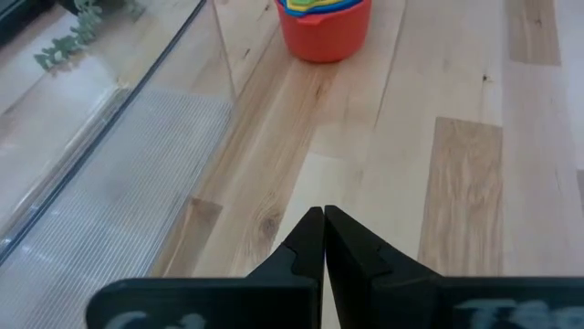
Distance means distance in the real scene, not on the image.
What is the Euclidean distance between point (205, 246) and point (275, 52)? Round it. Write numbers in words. nineteen centimetres
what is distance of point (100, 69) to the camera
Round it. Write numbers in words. thirty centimetres
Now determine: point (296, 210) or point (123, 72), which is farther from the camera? point (123, 72)
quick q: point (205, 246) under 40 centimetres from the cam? yep
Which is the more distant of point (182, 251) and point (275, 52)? point (275, 52)
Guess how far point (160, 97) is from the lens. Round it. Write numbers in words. twenty-seven centimetres
